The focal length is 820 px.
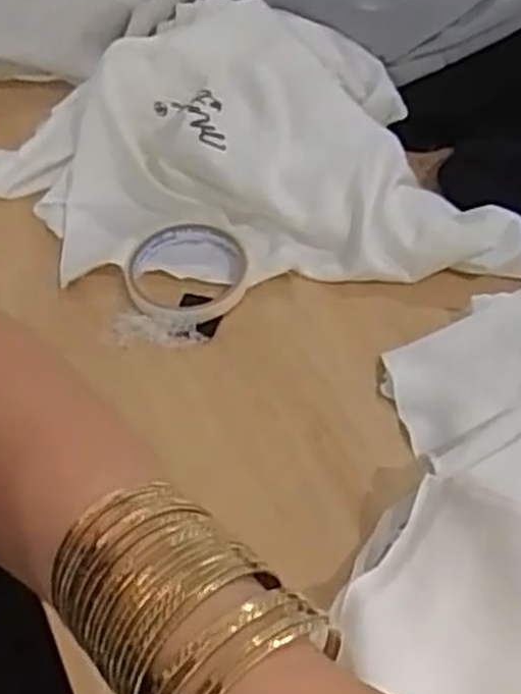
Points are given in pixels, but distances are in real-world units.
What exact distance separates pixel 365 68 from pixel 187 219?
196 millimetres

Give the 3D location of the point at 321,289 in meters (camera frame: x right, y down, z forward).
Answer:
(0.044, -0.042, 0.588)

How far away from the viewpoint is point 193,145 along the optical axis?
59.1 centimetres

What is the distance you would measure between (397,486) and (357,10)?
15.25 inches

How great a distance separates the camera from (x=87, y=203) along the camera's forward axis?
650 millimetres

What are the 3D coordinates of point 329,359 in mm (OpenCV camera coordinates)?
(47, 8, 546)

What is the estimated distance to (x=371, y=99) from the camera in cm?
66.3

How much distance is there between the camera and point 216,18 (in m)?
0.675

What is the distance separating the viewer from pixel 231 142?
596mm

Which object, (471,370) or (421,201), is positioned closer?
(471,370)

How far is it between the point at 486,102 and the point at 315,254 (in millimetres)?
190

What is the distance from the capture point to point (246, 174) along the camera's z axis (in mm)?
594

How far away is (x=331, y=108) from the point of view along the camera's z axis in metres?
0.631

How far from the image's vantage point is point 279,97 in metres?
0.631

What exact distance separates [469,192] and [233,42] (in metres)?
0.223

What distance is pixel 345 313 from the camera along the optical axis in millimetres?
579

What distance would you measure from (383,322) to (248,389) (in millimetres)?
111

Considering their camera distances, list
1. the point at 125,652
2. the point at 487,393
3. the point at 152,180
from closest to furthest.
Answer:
the point at 125,652 → the point at 487,393 → the point at 152,180

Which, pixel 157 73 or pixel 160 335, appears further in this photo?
pixel 157 73

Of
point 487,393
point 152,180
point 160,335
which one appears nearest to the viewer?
point 487,393

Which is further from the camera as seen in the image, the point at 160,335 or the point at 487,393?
the point at 160,335

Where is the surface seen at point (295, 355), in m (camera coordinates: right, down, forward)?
(0.024, 0.005, 0.549)

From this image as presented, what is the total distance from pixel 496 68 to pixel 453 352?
262 millimetres
